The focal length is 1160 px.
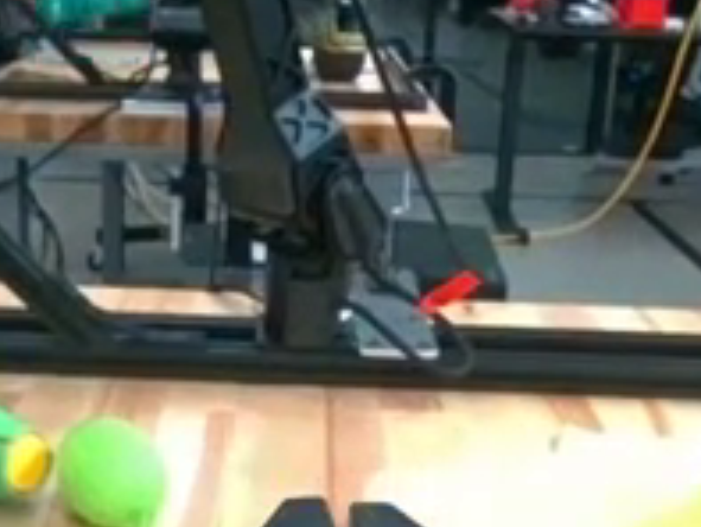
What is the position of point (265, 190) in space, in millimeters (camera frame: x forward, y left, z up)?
(694, 53, 42)

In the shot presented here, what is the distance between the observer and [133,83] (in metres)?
1.869

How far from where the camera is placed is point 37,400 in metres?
0.687

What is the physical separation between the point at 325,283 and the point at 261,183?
82mm

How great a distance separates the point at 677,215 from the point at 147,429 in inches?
172.94

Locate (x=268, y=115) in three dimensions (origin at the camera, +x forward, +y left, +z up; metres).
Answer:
(0.668, 0.048, 0.083)

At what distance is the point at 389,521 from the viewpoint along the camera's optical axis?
3.91 inches

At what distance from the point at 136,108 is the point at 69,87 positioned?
0.173m

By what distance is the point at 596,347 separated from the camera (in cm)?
79.7

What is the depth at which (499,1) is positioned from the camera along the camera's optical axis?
4.654m

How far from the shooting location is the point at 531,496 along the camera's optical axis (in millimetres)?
532

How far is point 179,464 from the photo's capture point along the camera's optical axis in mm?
617

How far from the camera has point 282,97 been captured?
2.198 ft

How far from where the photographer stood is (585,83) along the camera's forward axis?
5.002m

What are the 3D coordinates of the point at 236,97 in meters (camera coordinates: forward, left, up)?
(0.670, 0.067, 0.093)
